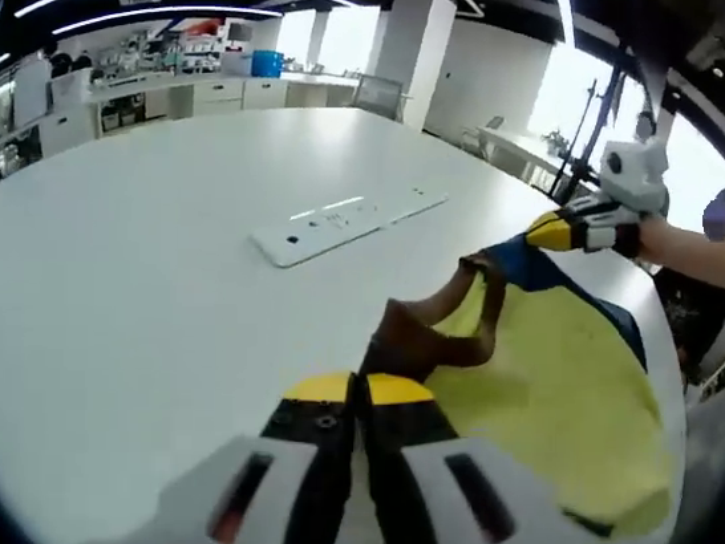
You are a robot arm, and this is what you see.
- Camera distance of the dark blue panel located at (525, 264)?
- 226 millimetres or so.
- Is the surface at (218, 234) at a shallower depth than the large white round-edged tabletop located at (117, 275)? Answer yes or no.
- No
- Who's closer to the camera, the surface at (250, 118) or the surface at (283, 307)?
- The surface at (283, 307) is closer to the camera.
